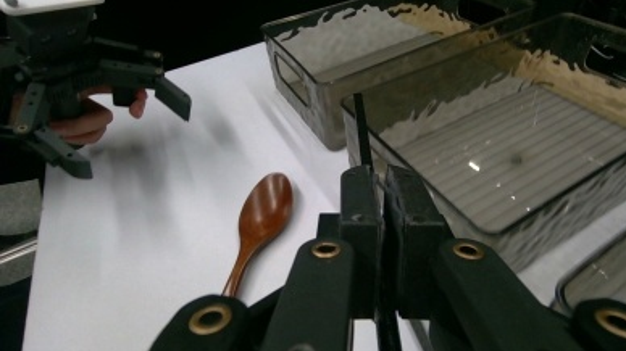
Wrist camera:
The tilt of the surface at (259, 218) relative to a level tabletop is 16 degrees.
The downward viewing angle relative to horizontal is 44 degrees.
